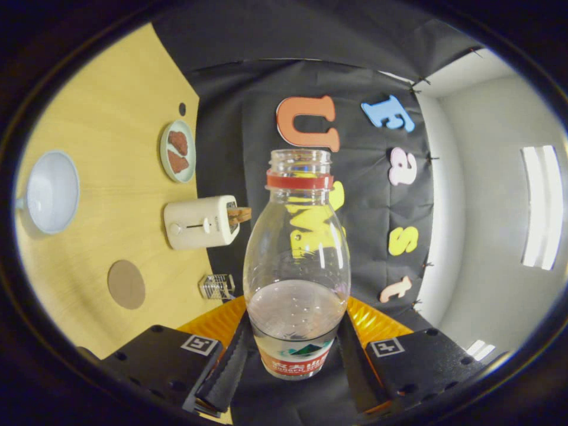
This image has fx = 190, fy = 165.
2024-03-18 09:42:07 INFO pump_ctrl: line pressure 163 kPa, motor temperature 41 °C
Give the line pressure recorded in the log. 163 kPa
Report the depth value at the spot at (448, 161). 1144 mm
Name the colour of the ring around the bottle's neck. Red
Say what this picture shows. A gripper holds a clear plastic bottle in front of a wooden table with a toaster and dishes, beside a dark cloth with colourful letters.
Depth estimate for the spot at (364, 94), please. 835 mm
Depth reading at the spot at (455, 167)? 1182 mm
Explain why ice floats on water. Ice floats because it is less dense than liquid water.
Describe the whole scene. A wide-angle, sideways view shows a black gripper around a clear plastic bottle with some liquid in it. A light wooden table holds a toaster, a plate of reddish-brown food, a pale bowl-like dish and a round brown disc. Behind them, colourful letters are fixed to a dark cloth, and a white surface with bright lights is on the right.
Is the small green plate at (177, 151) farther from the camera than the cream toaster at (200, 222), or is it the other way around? The small green plate
